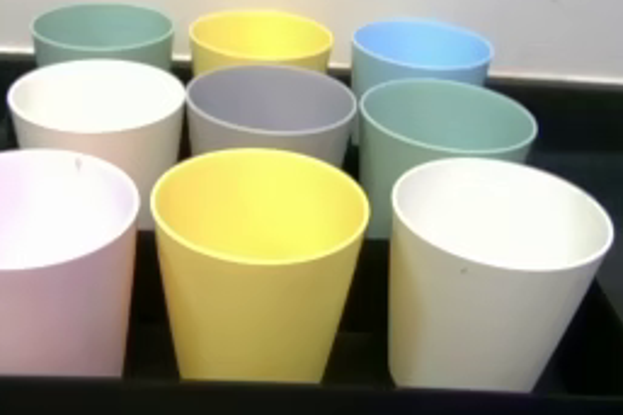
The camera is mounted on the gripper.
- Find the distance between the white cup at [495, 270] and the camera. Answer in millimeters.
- 259 mm.
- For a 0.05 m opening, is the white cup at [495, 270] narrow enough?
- No.
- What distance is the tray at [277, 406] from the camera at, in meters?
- 0.276 m.
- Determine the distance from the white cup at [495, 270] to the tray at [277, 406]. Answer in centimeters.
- 8.8 cm.
